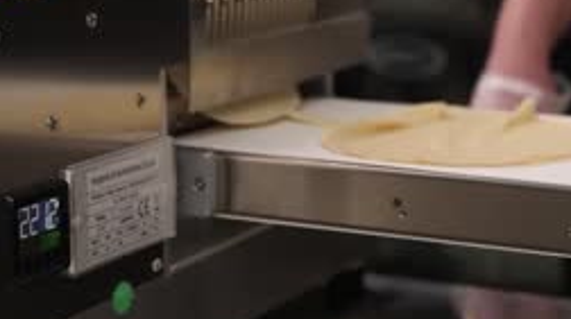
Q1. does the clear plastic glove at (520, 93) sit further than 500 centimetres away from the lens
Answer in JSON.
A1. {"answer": false}

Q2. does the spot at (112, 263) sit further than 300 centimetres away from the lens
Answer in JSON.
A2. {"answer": false}

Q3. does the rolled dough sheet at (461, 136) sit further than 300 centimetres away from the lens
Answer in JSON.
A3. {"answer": false}

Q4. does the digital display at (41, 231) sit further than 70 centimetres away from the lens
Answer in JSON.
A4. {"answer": true}

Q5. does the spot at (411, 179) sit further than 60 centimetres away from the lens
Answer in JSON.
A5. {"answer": true}

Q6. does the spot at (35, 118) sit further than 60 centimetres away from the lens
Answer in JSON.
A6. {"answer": true}

